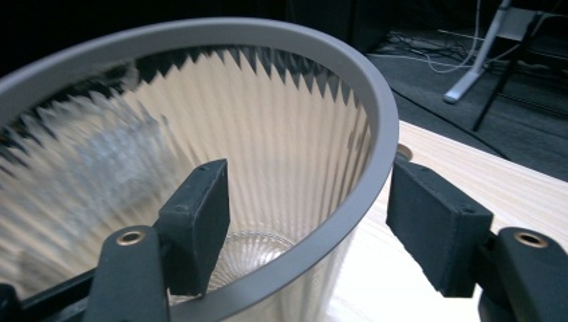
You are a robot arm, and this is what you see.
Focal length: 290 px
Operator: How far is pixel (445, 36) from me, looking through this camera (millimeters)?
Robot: About 2049 millimeters.
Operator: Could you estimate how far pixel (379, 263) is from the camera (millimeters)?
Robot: Around 341 millimeters.
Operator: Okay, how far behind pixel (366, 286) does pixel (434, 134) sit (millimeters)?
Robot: Pixel (434, 134) is farther by 173 millimeters.
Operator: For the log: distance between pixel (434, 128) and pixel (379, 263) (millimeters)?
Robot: ~1349 millimeters
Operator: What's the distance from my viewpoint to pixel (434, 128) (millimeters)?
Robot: Roughly 1482 millimeters from the viewpoint.
